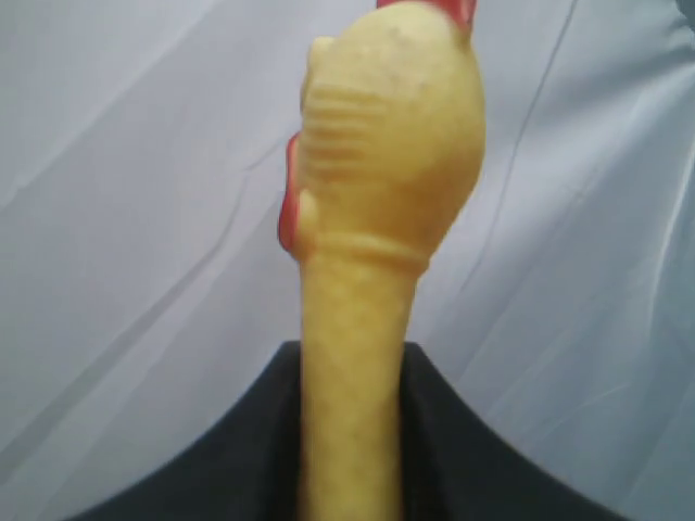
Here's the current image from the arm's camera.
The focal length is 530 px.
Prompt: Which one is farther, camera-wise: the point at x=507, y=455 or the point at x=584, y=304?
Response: point at x=584, y=304

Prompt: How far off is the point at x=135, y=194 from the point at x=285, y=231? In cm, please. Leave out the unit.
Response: 30.5

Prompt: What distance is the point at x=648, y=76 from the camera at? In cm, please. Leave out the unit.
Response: 57.4

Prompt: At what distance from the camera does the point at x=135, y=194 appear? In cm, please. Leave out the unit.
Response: 37.8

